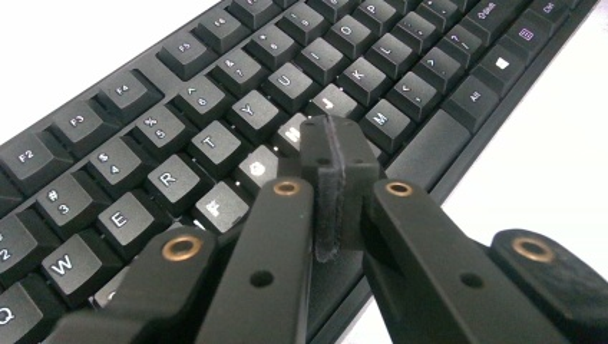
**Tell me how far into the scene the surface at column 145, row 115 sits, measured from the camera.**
about 11.2 cm

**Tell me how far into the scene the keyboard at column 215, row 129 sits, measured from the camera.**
about 11.1 cm

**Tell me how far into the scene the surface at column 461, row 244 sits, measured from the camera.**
about 6.0 cm

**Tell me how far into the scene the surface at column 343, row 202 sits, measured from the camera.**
about 8.4 cm

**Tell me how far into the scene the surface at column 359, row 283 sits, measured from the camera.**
about 10.0 cm

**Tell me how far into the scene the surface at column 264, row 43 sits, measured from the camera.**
about 12.7 cm

